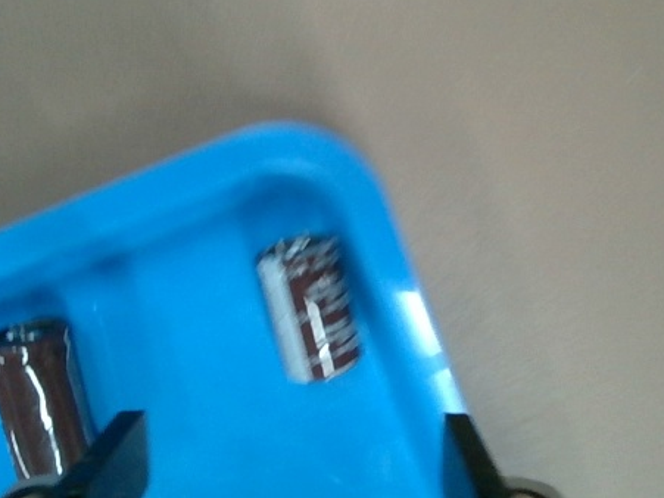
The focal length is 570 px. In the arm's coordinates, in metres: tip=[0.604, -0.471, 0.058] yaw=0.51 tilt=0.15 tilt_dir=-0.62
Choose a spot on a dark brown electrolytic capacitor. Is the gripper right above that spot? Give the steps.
Dark brown electrolytic capacitor: pixel (28, 357)
Where the gripper would land: (293, 385)
Gap right in the picture ≈ -0.090 m
Gap up in the picture ≈ 0.016 m
Picture right, in the arm's axes = (cos(yaw), sin(yaw)) = (cos(0.51), sin(0.51)) = (0.873, 0.488)
Picture up, in the arm's axes = (-sin(yaw), cos(yaw)) = (-0.488, 0.873)
Move = gap right × picture right + gap up × picture up = -0.090 × (0.873, 0.488) + 0.016 × (-0.488, 0.873) = (-0.086, -0.030) m
Goal = tip + move = (0.604, -0.471) + (-0.086, -0.030) = (0.518, -0.501) m
Length of the move = √((-0.086)² + (-0.030)²) = 0.091 m
Lined up (within 0.02 m)? 0.091 ≥ 0.02, so no
